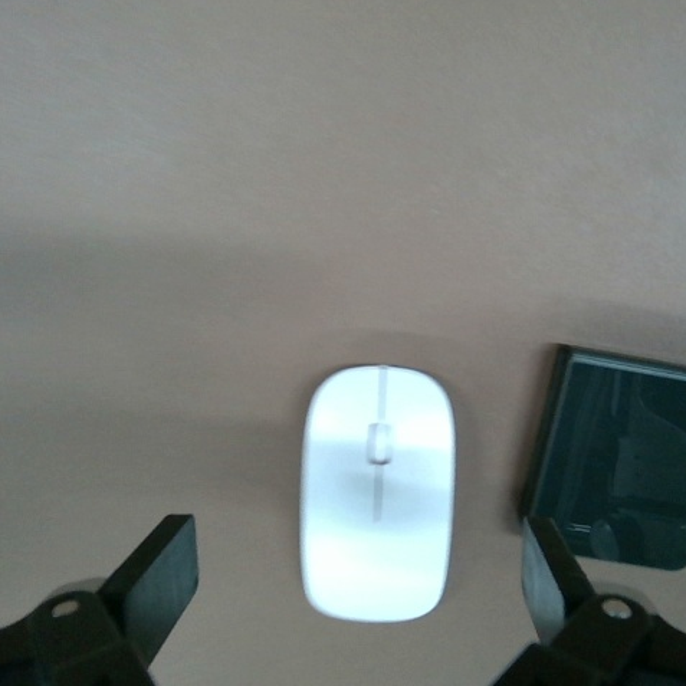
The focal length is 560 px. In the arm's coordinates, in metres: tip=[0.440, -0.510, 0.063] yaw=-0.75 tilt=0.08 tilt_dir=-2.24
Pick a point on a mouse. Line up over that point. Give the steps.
Mouse: pixel (380, 426)
Spot straight below the gripper: (367, 493)
Gap right in the image ≈ 0.005 m
Gap up in the image ≈ 0.025 m
Image right, in the arm's axes = (cos(yaw), sin(yaw)) = (cos(-0.75), sin(-0.75)) = (0.732, -0.682)
Image up, in the arm's axes = (-sin(yaw), cos(yaw)) = (0.682, 0.732)
Move = gap right × image right + gap up × image up = 0.005 × (0.732, -0.682) + 0.025 × (0.682, 0.732) = (0.021, 0.015) m
Goal = tip + move = (0.440, -0.510) + (0.021, 0.015) = (0.461, -0.495) m
Distance to move = √(0.021² + 0.015²) = 0.026 m
Lined up to begin with (within 0.02 m)? 0.026 ≥ 0.02, so no
